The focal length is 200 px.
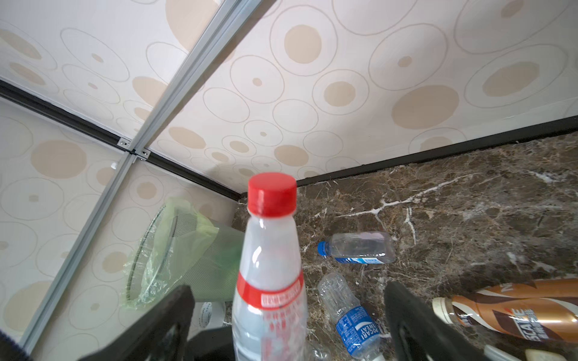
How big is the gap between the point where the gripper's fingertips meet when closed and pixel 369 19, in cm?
32.0

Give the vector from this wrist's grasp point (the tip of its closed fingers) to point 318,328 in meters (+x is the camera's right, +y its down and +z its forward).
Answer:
(0.067, 0.258, 0.350)

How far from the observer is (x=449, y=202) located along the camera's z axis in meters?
0.373

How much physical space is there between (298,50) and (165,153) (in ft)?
2.020

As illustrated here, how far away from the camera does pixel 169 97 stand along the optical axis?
0.408m

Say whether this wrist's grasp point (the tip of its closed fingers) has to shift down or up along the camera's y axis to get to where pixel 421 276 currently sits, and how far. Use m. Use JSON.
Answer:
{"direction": "down", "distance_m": 0.112}

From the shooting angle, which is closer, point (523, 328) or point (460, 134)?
point (523, 328)

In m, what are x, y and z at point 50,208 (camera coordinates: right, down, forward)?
(-0.645, 0.077, 0.546)

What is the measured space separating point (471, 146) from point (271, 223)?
45.2 centimetres

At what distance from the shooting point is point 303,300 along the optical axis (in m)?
0.171

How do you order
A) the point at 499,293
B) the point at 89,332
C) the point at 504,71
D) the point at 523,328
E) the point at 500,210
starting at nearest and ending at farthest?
the point at 523,328 < the point at 499,293 < the point at 504,71 < the point at 500,210 < the point at 89,332

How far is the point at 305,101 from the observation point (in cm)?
40.9

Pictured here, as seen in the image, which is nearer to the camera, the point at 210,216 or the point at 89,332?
the point at 89,332

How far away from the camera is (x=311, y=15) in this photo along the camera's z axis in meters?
0.274

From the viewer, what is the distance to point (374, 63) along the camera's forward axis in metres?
0.318

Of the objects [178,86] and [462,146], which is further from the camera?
[462,146]

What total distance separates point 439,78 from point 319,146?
0.906ft

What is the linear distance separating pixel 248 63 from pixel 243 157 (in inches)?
13.10

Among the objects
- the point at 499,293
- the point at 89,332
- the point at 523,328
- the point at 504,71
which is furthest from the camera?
the point at 89,332

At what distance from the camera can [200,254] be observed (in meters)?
0.526

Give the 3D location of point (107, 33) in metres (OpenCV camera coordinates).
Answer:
(-0.307, -0.231, 0.342)

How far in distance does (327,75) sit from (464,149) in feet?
1.002

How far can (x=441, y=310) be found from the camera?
0.990 feet

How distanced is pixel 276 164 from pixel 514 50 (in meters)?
0.531

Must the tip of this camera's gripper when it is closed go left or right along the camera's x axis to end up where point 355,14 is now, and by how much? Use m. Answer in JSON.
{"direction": "right", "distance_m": 0.088}

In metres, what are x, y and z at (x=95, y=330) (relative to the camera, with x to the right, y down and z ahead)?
(-0.546, 0.400, 0.568)

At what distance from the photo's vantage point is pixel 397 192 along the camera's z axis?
0.443 m
